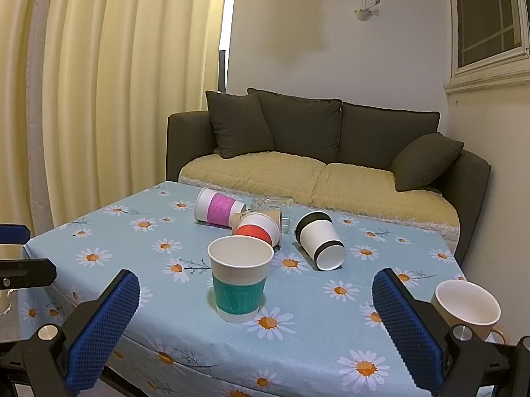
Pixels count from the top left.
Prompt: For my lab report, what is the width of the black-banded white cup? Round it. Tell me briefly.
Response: Edge to edge, the black-banded white cup spans 0.06 m.

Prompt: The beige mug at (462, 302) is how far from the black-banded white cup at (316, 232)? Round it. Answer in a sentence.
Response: The straight-line distance between the black-banded white cup at (316, 232) and the beige mug at (462, 302) is 0.26 m.

